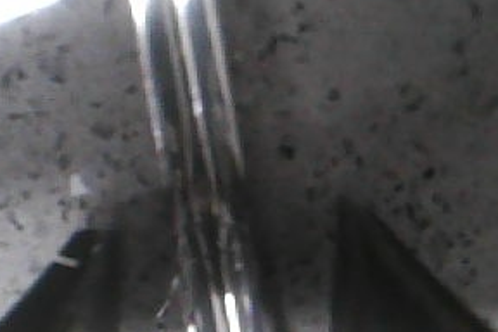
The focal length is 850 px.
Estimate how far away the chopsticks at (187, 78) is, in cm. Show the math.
Real size ≈ 1.2 cm
Endpoints: (145, 86), (228, 71)
Size in pixels = √((228 - 145)² + (86 - 71)²) = 84 px
Distance = focal length × real size / size in pixels = 850 × 1.2 / 84 = 12.1 cm
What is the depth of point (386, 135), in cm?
11.9
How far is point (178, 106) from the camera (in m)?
0.117
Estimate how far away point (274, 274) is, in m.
0.126
